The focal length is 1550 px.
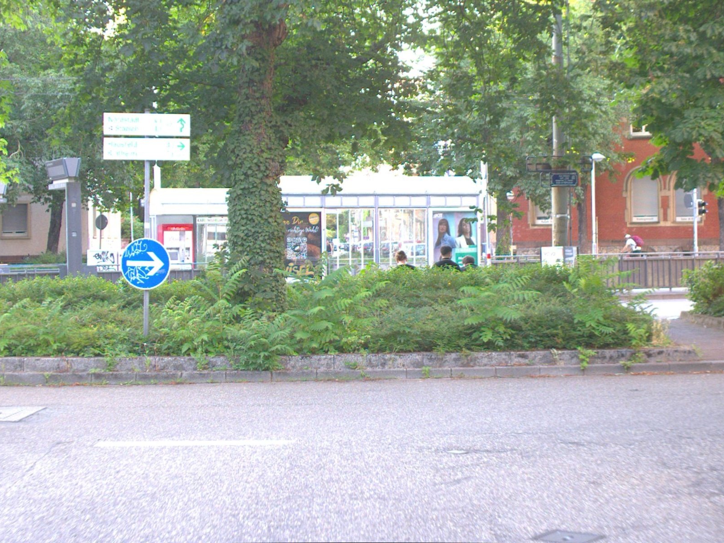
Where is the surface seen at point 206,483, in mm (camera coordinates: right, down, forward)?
(-972, 1318, 9703)

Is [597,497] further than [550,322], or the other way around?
[550,322]

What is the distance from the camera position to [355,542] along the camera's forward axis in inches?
305

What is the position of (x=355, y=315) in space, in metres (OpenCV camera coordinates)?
(-0.07, 0.50, 17.86)

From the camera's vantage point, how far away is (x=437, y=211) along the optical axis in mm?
35642

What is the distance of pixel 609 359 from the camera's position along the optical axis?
1784cm

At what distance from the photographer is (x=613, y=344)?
58.9 feet

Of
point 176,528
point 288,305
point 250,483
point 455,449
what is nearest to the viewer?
point 176,528

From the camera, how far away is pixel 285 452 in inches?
438

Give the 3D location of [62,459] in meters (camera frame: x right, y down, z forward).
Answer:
(-2.09, 1.30, 10.81)

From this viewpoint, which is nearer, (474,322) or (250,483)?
(250,483)

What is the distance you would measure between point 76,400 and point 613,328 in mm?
6355

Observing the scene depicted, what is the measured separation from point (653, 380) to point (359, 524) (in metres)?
9.07

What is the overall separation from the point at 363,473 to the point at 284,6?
8.21 m

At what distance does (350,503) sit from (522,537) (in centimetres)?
126

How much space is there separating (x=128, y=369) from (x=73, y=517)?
30.2 feet

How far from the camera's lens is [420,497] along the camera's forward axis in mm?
9063

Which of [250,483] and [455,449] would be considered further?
[455,449]

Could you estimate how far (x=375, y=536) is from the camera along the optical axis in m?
7.93

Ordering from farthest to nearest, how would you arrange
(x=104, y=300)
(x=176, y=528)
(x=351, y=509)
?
(x=104, y=300) > (x=351, y=509) > (x=176, y=528)

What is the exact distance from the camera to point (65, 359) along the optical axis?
17.7m

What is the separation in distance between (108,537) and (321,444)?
3.65 meters

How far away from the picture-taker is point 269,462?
1066cm
